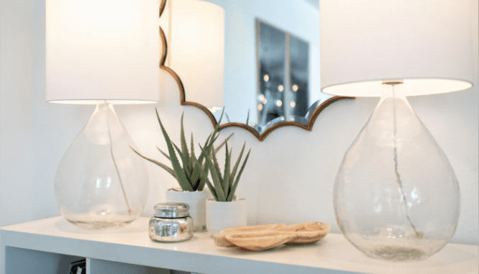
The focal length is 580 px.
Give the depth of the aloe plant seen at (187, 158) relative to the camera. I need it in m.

1.41m

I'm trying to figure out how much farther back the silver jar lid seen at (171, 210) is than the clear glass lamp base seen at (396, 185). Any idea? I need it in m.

0.19m

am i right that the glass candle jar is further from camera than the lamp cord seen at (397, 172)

yep

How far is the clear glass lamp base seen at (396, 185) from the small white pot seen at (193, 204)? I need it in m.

0.52m

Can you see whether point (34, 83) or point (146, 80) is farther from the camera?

point (34, 83)

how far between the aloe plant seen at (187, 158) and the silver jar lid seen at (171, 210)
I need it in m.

0.18m

